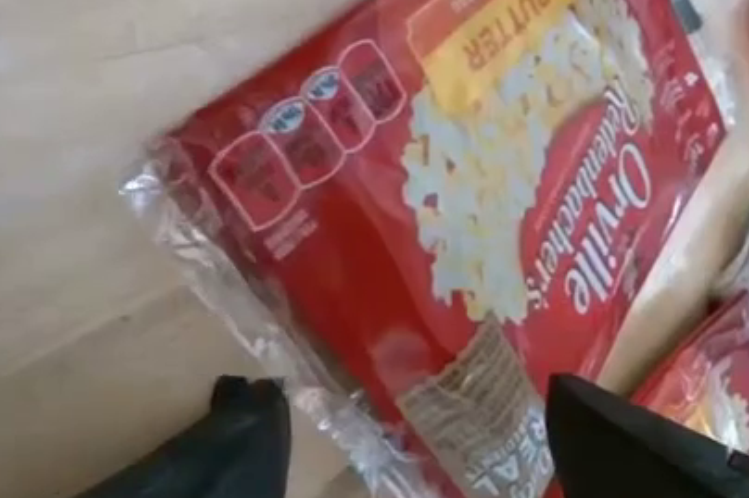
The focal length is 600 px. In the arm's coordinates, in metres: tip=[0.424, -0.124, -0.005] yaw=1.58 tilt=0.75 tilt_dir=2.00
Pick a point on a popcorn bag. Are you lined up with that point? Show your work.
Popcorn bag: at (416, 199)
Spot straight below the gripper: (416, 404)
Offset right in the picture ≈ -0.004 m
Offset up in the picture ≈ 0.036 m
Picture right, in the arm's axes = (cos(yaw), sin(yaw)) = (cos(1.58), sin(1.58)) = (-0.009, 1.000)
Picture up, in the arm's axes = (-sin(yaw), cos(yaw)) = (-1.000, -0.009)
Move = offset right × picture right + offset up × picture up = -0.004 × (-0.009, 1.000) + 0.036 × (-1.000, -0.009) = (-0.036, -0.004) m
Goal = tip + move = (0.424, -0.124) + (-0.036, -0.004) = (0.388, -0.128) m
Length of the move = √((-0.036)² + (-0.004)²) = 0.036 m
Lined up (within 0.02 m)? 0.036 ≥ 0.02, so no
